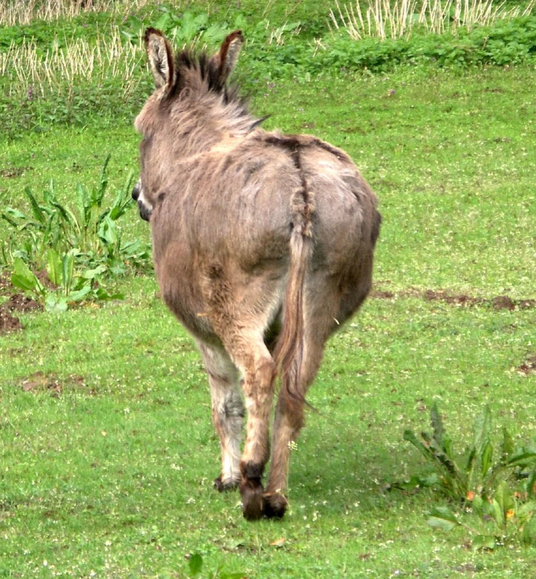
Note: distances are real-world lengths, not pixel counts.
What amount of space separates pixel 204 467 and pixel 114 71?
24.8 meters

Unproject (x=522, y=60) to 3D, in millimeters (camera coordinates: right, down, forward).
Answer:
(4729, -4257, 37420)

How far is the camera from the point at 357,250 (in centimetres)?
1075

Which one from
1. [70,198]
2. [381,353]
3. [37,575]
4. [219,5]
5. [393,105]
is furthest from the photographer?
[219,5]

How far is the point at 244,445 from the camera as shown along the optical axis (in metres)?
12.1

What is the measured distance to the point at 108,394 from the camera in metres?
16.4

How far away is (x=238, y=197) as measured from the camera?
1053 centimetres

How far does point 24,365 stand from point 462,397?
14.6 ft

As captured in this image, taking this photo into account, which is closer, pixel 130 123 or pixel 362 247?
pixel 362 247

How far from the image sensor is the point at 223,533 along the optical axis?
34.1ft

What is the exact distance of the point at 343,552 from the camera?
9.63 metres

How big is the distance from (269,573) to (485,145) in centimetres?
2189

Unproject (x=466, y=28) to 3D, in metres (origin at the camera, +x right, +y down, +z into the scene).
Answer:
(3.87, -5.09, 39.30)

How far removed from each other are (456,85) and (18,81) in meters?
8.12

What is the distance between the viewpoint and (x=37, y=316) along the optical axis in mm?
20319

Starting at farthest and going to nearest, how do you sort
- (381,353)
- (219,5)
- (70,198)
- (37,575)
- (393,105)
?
(219,5) > (393,105) > (70,198) > (381,353) > (37,575)

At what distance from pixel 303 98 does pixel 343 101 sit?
2.88 feet

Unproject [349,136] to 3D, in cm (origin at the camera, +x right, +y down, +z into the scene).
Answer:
(129, -242, 3192)

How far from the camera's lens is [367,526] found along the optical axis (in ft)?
34.6

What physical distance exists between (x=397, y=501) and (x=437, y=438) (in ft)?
1.37

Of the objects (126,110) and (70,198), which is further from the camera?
(126,110)

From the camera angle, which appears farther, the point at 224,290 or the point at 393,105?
the point at 393,105

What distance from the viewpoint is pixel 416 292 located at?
21.0 metres
